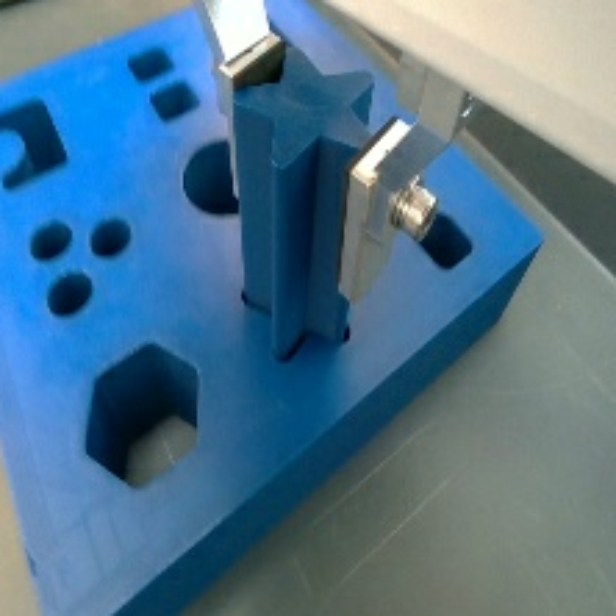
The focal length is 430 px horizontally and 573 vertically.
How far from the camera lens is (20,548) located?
17.3 centimetres

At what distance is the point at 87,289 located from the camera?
18.1 centimetres

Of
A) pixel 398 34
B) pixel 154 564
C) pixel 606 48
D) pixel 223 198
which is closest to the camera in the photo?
pixel 606 48

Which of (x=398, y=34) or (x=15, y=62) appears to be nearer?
(x=398, y=34)

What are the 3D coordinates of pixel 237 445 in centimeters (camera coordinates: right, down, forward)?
(-2.5, 3.6, 15.0)

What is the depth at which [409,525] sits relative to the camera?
192 millimetres

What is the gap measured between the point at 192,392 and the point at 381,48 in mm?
251

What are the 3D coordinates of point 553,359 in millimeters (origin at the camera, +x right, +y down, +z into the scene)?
(131, 21, 238)

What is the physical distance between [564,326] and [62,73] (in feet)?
0.994

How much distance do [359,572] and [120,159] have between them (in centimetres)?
18.2

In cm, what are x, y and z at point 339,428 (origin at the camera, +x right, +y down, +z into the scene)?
(1.2, 3.4, 16.5)

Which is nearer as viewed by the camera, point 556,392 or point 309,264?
point 309,264

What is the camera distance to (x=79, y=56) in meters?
0.245

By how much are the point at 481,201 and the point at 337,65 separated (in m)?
0.107

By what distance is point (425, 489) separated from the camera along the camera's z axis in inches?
7.85

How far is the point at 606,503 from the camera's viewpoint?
0.672ft

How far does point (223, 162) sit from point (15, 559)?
16.8 cm

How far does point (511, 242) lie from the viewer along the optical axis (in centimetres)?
20.5

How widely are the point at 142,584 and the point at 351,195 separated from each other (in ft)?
0.347

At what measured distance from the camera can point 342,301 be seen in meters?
0.143

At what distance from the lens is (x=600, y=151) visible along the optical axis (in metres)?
0.069

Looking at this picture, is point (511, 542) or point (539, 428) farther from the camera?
point (539, 428)

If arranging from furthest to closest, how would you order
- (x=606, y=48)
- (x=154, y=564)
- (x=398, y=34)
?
(x=154, y=564) > (x=398, y=34) > (x=606, y=48)
